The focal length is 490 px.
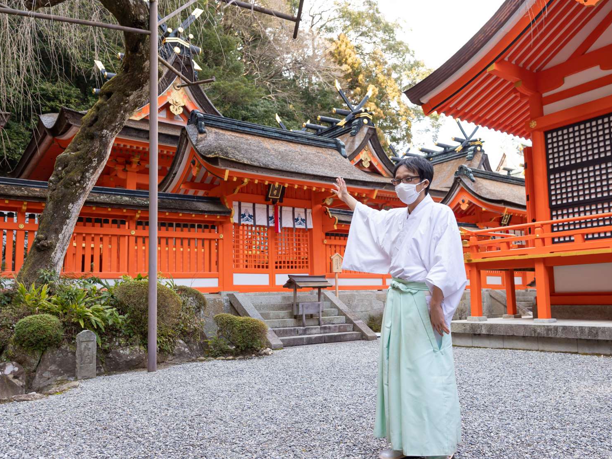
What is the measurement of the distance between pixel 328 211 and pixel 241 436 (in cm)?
878

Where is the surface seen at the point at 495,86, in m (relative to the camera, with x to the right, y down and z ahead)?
(3.36, -2.54, 8.58)

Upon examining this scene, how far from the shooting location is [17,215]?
26.4 ft

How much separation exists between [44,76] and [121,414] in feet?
54.3

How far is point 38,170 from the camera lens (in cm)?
1523

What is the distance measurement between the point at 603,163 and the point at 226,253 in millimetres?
6959

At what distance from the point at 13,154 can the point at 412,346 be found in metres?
16.9

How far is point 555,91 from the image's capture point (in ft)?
26.8

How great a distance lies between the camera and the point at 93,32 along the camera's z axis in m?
5.83

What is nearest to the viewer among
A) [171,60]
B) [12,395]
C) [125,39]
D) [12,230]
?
[12,395]

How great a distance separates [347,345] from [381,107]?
23034mm

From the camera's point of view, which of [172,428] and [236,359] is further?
[236,359]

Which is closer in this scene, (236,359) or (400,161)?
(400,161)

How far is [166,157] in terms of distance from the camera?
13.6 m

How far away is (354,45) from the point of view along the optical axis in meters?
30.1

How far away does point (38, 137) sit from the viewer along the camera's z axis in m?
13.8

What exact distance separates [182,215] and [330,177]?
3.20m

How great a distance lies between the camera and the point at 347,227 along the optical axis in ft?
39.7

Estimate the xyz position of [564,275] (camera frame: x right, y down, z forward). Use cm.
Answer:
(445, 79, 820)

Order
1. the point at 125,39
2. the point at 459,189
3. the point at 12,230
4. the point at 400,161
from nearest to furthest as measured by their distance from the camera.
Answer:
1. the point at 400,161
2. the point at 125,39
3. the point at 12,230
4. the point at 459,189

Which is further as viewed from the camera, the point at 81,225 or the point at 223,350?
the point at 81,225

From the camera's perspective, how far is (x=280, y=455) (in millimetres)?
2779

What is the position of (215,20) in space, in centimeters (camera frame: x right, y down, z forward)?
(-111, -255, 607)
